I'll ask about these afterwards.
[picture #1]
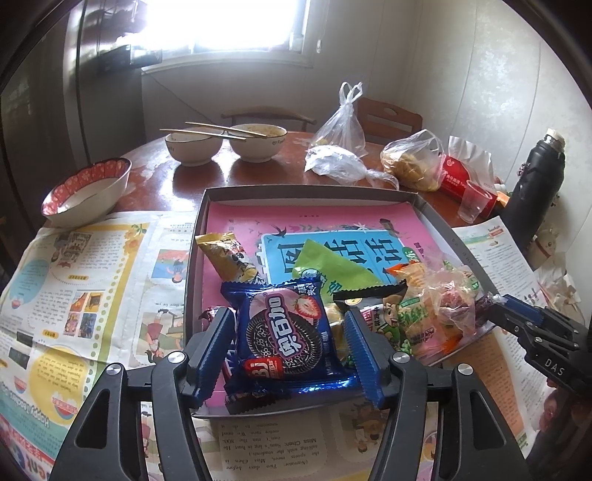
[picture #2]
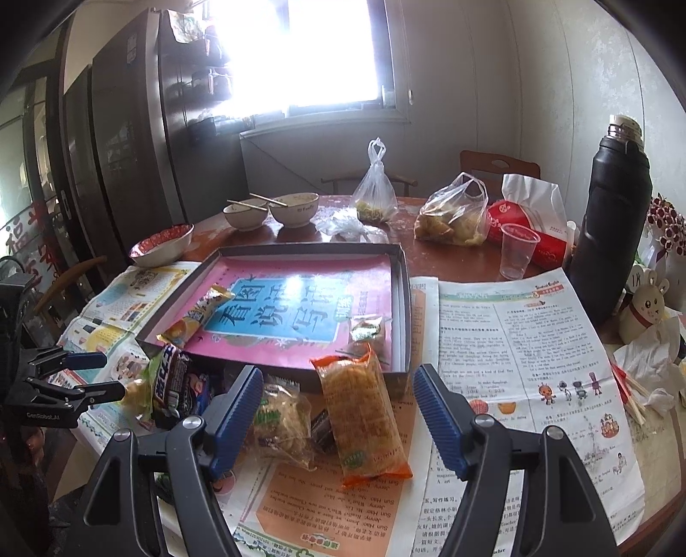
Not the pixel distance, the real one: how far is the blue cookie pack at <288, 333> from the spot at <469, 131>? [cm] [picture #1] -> Around 118.4 cm, point to point.
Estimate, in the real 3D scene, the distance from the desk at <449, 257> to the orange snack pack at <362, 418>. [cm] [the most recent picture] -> Looks like 33.5 cm.
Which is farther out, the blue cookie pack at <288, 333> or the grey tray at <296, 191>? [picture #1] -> Farther: the grey tray
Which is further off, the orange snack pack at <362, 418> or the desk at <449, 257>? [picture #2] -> The farther one is the desk.
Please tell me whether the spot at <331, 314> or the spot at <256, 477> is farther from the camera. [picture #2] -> The spot at <331, 314> is the farther one.
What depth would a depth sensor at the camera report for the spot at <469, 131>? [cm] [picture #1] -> It's about 70.4 cm away.
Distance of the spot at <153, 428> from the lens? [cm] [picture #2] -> It's roughly 18.9 cm from the lens.
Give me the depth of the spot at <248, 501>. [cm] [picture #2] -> That's 14.5 cm.
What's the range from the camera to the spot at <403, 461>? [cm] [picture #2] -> I'd estimate 15.4 cm.
